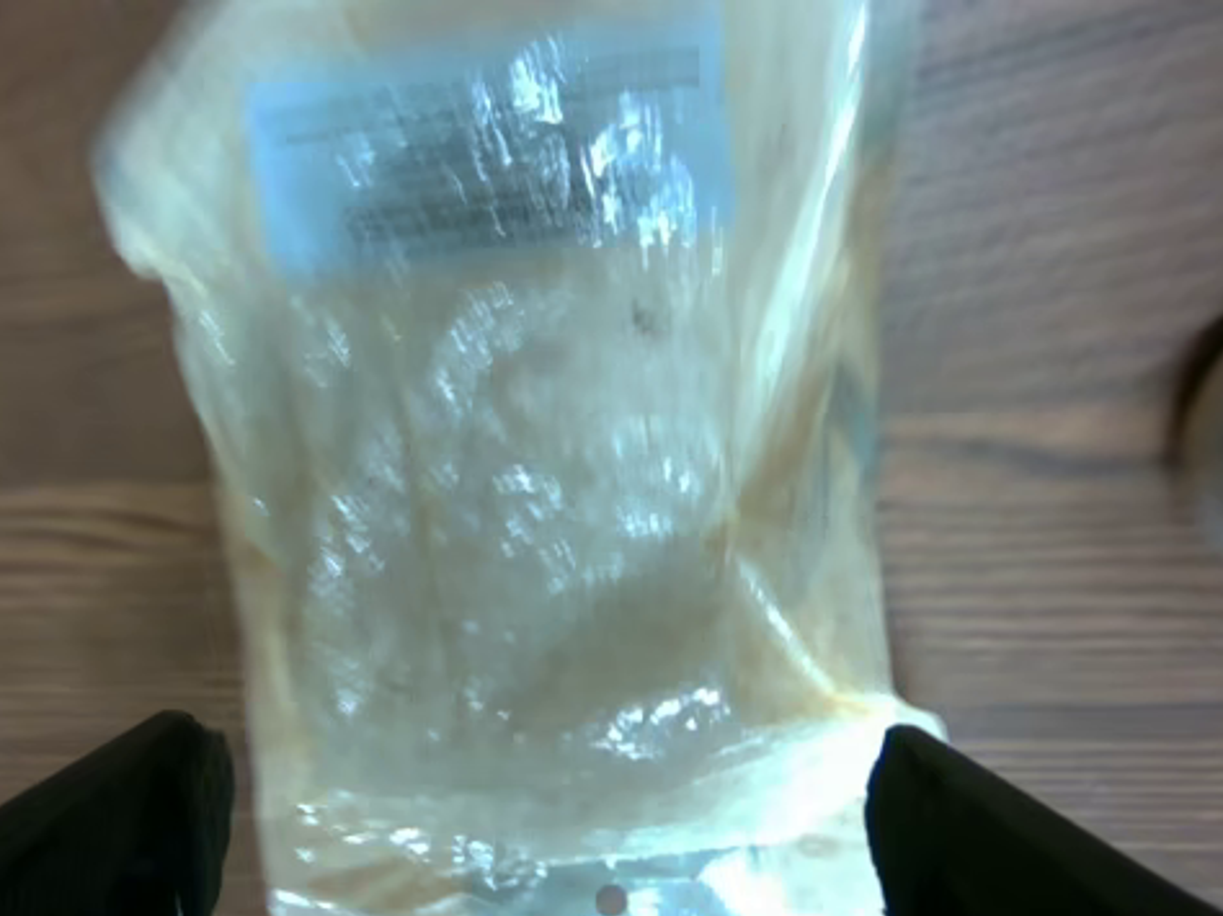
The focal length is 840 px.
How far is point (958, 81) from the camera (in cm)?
15.5
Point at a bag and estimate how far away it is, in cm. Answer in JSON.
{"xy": [496, 218], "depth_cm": 13.5}
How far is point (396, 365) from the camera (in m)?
0.15
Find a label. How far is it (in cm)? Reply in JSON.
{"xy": [439, 153], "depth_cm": 13.2}
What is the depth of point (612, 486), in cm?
15.2
